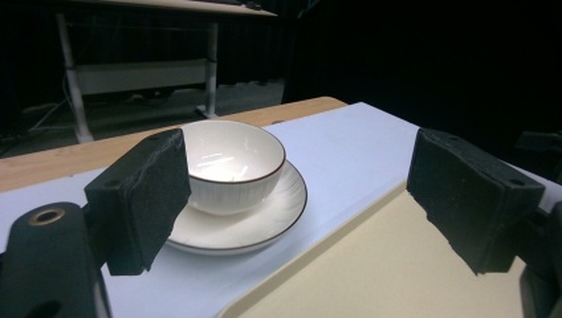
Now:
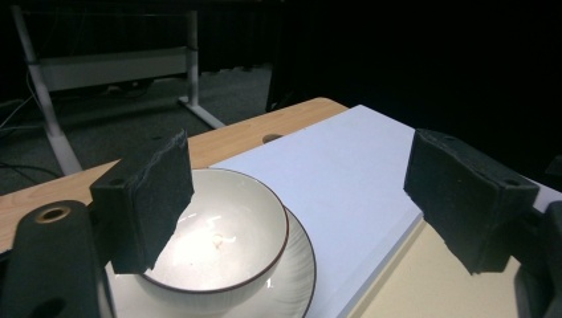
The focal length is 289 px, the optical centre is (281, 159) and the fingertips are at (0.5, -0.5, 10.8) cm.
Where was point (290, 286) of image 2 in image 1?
[286, 212]
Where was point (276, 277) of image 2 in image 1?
[275, 206]
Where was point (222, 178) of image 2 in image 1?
[235, 127]
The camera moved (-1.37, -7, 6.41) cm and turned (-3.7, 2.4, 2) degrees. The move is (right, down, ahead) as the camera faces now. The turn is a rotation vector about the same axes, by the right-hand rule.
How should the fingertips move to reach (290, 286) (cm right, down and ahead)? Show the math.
In image 1: (286, 212)
Lens distortion: small
With the camera's turn undone = (286, 212) rotated by (3.7, -2.4, -2) degrees = (275, 193)
Shift in y = 193 - 286 = -93 px
Pixels from centre = 193 - 159 = 34 px
Depth = (focal length * move down - pixels from centre * move ahead) / shift = (289 * (-7) - 34 * 6.41) / (-93) = (-2023 - 217.94) / (-93) = -2240.94 / (-93) = 24.1 cm
Right of the camera = (x - centre x) * depth / focal length = (290 - 281) * 24.1 / 289 = 0.8 cm
Down from the camera = (y - centre y) * depth / focal length = (286 - 159) * 24.1 / 289 = 10.6 cm
Offset = (right, down, depth) - fingertips = (0.8, 10.6, 24.1) - (0.5, -0.5, 10.8) = (0.3, 11.1, 13.3) cm
Would the fingertips close on that exact spot? no
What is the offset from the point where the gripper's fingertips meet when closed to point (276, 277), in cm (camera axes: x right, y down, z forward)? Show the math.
In image 1: (275, 206)
Lens distortion: small
With the camera's turn undone = (275, 206) rotated by (3.7, -2.4, -2) degrees = (264, 187)
Shift in y = 187 - 277 = -90 px
Pixels from centre = 187 - 159 = 28 px
Depth = (focal length * move down - pixels from centre * move ahead) / shift = (289 * (-7) - 28 * 6.41) / (-90) = (-2023 - 179.48) / (-90) = -2202.48 / (-90) = 24.5 cm
Right of the camera = (x - centre x) * depth / focal length = (276 - 281) * 24.5 / 289 = -0.4 cm
Down from the camera = (y - centre y) * depth / focal length = (277 - 159) * 24.5 / 289 = 10.0 cm
Offset = (right, down, depth) - fingertips = (-0.4, 10.0, 24.5) - (0.5, -0.5, 10.8) = (-0.9, 10.5, 13.7) cm
Would the fingertips close on that exact spot? no
